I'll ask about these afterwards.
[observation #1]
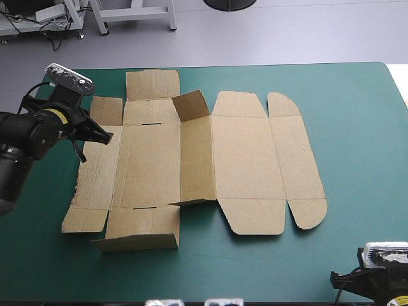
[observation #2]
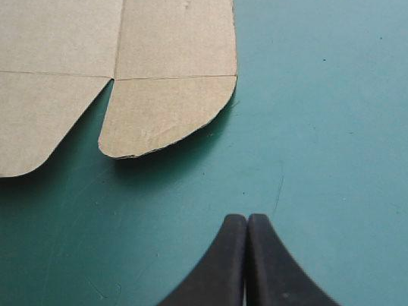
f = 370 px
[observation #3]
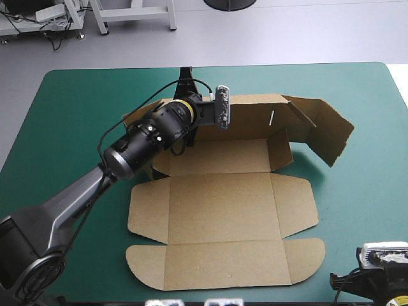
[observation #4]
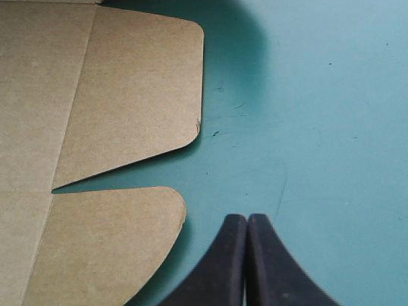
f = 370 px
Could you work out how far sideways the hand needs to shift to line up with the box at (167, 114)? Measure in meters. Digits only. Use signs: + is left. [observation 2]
0.056
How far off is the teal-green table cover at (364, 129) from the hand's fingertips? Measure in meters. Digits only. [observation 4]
0.184
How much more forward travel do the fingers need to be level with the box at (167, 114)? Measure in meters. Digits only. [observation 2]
0.162
